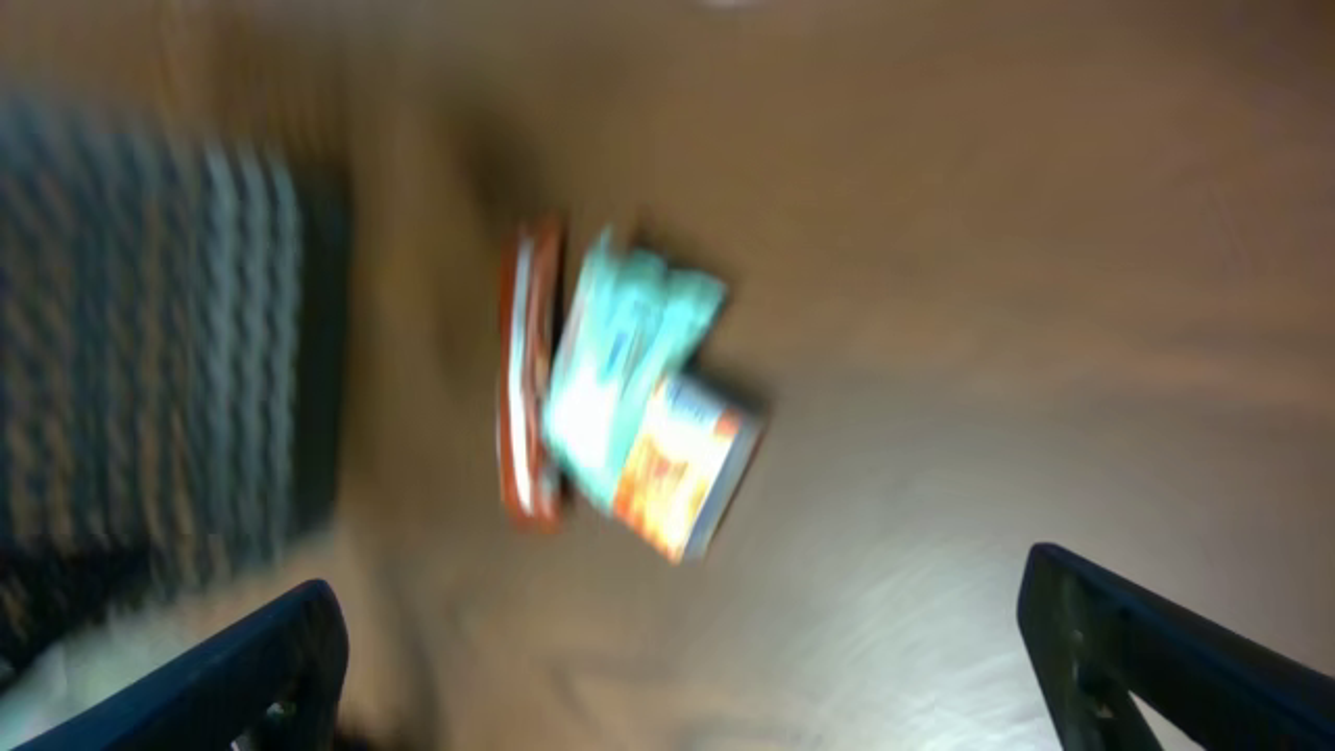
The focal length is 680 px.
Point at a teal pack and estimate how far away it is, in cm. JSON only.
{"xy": [647, 305], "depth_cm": 32.8}
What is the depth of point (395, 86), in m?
0.51
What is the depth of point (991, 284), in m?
0.27
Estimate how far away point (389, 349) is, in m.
0.53
